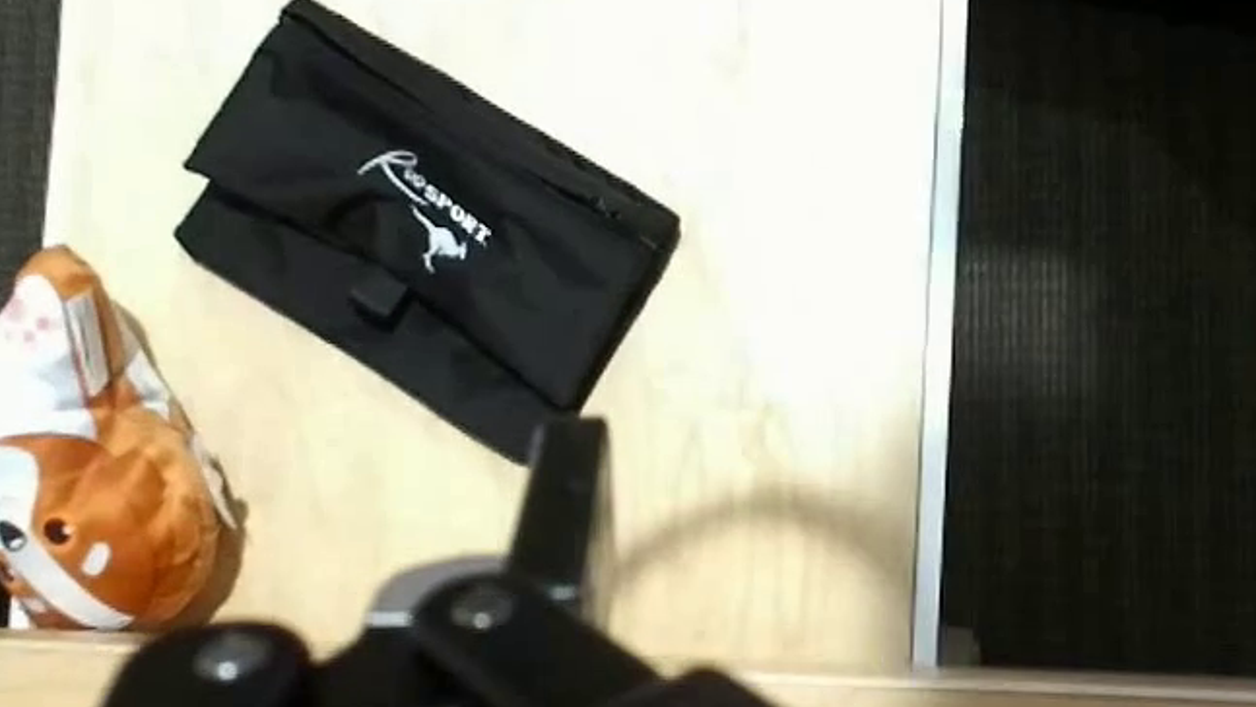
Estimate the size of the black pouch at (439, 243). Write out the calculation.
Actual size ≈ 16.7 cm
Edge pixels: (219, 110), (614, 349)
Apparent size = √((614 − 219)² + (349 − 110)²) = 462 px
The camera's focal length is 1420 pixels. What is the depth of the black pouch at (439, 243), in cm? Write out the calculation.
Distance from the camera = focal length × actual size / apparent size = 1420 × 16.7 / 462 = 51.3 cm
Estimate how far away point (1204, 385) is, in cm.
114.5
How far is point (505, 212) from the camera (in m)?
0.489
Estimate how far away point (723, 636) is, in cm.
49.7
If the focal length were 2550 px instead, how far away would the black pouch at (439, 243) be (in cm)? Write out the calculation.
Distance from the camera = focal length × actual size / apparent size = 2550 × 16.7 / 462 = 92.2 cm
